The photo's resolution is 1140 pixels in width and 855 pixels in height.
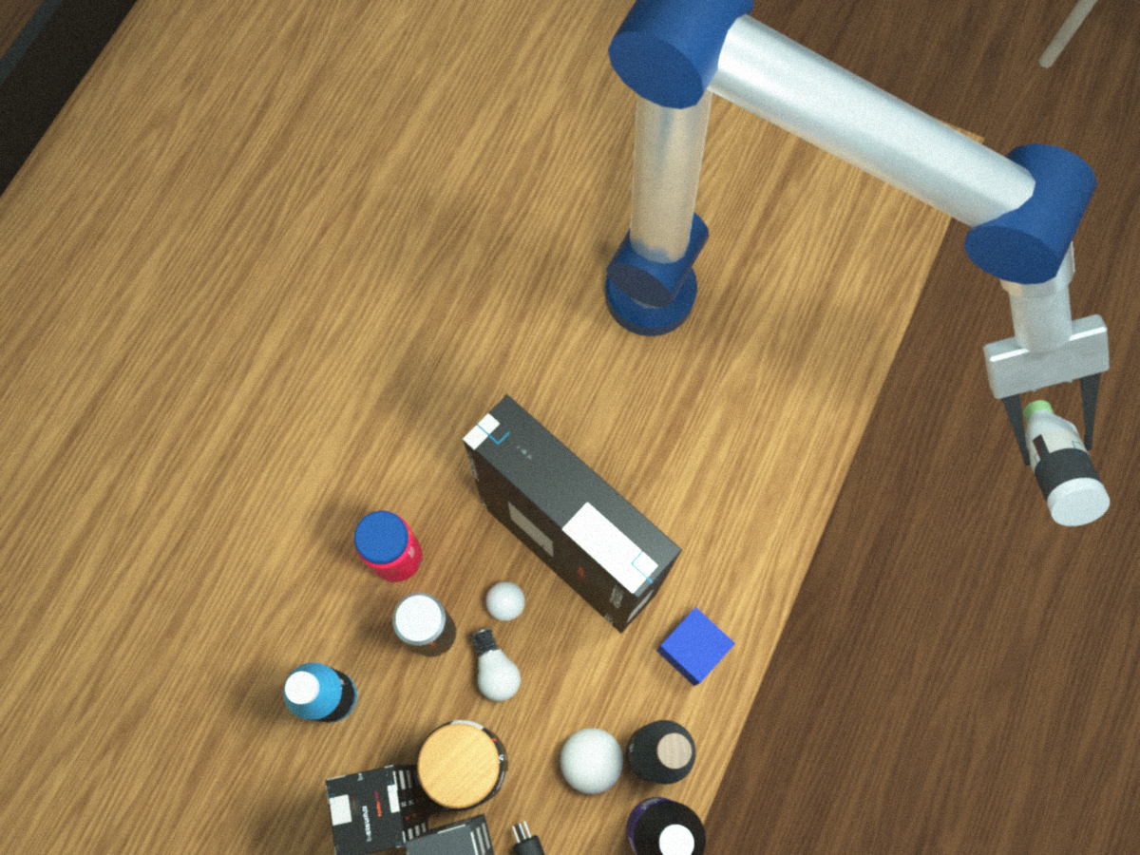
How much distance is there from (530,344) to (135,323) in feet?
1.572

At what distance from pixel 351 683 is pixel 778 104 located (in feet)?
2.433

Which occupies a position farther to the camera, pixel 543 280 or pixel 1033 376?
pixel 543 280

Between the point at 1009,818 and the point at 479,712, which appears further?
the point at 1009,818

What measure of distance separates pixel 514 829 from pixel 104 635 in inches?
19.83

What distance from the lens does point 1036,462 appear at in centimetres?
118.3

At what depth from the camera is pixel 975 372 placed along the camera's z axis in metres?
2.087

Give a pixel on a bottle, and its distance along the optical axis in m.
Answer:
(665, 828), 0.998 m

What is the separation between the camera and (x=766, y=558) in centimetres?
126.4

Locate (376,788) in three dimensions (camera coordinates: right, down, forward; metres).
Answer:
(-0.175, 0.327, 1.002)

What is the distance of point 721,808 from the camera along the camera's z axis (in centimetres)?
185.7

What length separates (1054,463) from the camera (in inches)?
45.67

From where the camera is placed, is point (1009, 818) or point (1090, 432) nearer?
point (1090, 432)

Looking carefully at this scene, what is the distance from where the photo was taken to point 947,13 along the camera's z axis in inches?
91.29

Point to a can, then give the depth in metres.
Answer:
(424,624), 1.106 metres

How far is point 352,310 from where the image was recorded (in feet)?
4.421

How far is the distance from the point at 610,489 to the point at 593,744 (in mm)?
307

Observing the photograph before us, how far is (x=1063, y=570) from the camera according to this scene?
6.494 feet

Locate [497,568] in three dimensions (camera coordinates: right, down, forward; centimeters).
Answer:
(-8.3, 16.0, 125.8)
